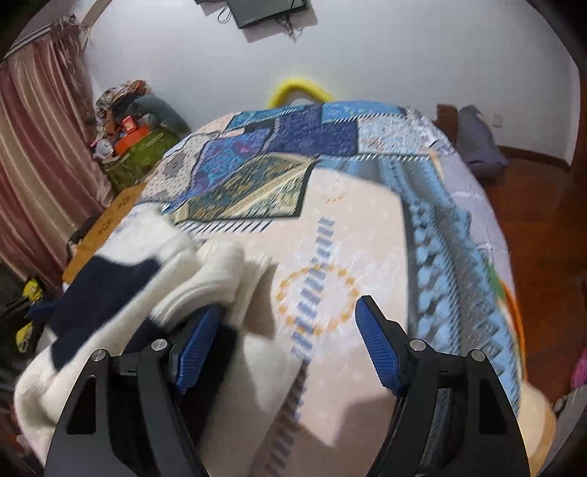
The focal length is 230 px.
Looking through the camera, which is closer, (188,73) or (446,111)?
(446,111)

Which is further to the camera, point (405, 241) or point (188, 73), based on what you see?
point (188, 73)

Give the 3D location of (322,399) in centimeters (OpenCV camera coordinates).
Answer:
(2.1, 9.1, 10.9)

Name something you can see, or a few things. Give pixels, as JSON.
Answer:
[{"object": "pink curtain", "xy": [37, 165]}, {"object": "grey cloth", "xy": [477, 143]}]

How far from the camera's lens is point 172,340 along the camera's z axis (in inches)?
2.93

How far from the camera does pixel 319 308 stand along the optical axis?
0.139 metres

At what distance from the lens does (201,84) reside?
115.2 centimetres

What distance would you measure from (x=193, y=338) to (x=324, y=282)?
0.097 metres

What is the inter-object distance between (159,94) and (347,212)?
182.5 cm

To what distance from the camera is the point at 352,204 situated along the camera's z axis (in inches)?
7.39

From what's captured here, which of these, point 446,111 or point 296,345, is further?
point 446,111

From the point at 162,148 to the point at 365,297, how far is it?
1746 mm

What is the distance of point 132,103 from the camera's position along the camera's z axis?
1.078m

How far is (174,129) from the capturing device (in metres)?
1.385

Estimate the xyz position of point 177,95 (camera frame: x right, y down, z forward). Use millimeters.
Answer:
(-792, -1070, 1239)

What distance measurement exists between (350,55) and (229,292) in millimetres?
1315

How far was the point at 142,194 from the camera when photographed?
22.51 inches

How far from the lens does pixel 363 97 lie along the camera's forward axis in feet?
3.392
